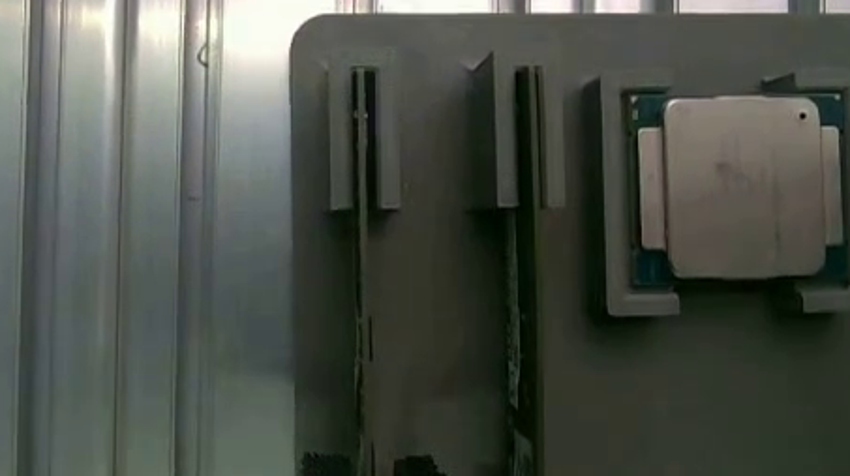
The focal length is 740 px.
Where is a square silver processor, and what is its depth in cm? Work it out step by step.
Pixel: (743, 171)
Opposite edges: (741, 98), (748, 278)
Size in pixels = sqrt((748 - 741)^2 + (278 - 98)^2) = 180 px
Real size ≈ 4.2 cm
Depth = focal length * real size / size in pixels = 740 * 4.2 / 180 = 17.3 cm
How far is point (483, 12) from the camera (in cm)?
19.1
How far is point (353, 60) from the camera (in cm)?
16.5
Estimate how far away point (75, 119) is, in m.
0.189
